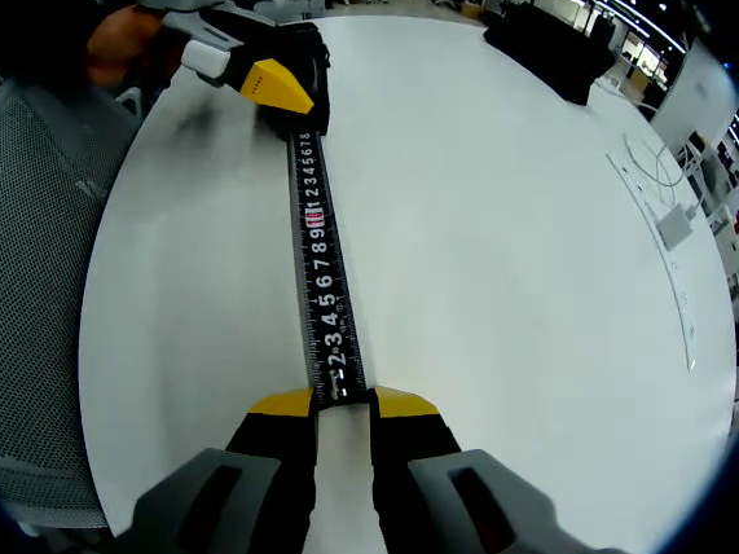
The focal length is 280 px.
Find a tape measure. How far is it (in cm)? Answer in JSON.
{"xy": [329, 329], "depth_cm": 12.4}
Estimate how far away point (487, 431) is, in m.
0.107
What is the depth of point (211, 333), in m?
0.139
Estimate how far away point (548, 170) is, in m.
0.183
